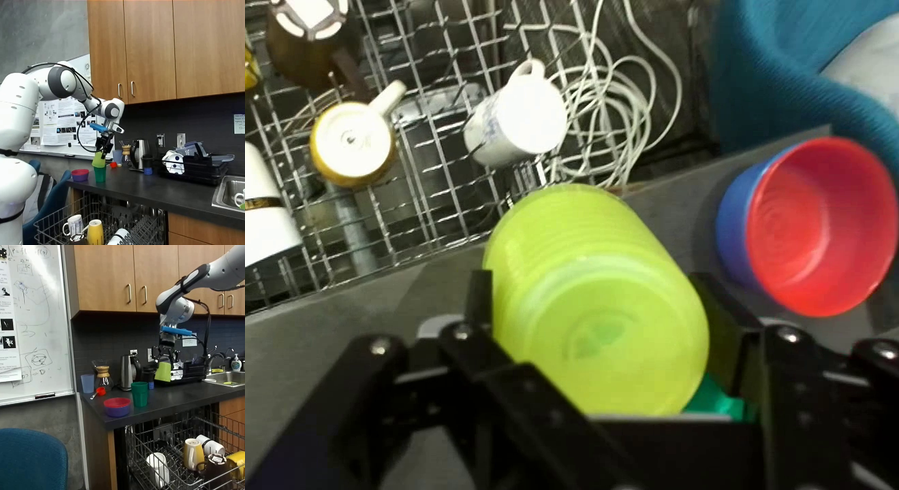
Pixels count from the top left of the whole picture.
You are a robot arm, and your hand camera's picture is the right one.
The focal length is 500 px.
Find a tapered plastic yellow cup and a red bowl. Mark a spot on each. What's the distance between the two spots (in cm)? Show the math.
Tapered plastic yellow cup: pixel (597, 300), depth ≈ 13.6 cm
Red bowl: pixel (829, 224), depth ≈ 38.3 cm
Difference across the image ≈ 22.6 cm
Depth difference = 38.3 - 13.6 = 24.7 cm
Straight-line distance = sqrt(difference across the image^2 + depth difference^2) = sqrt(22.6^2 + 24.7^2) = 33.5 cm
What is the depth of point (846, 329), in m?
0.43
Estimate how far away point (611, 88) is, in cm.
125.1
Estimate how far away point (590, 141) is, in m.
1.24
